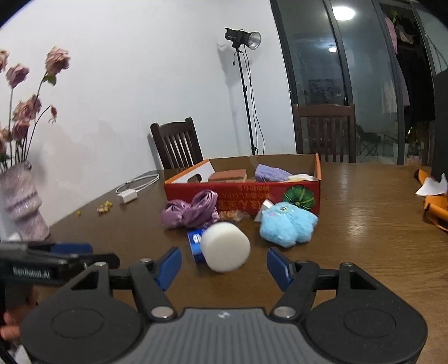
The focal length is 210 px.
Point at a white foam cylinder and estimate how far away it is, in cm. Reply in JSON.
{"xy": [225, 246], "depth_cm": 25.3}
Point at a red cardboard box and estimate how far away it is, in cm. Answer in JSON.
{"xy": [244, 193], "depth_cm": 38.2}
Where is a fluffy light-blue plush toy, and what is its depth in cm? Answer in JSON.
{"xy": [288, 224], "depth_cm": 29.3}
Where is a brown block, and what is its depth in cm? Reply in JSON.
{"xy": [228, 175], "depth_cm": 56.1}
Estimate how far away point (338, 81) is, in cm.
155.6
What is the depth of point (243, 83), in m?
1.651
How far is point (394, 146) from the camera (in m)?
1.576
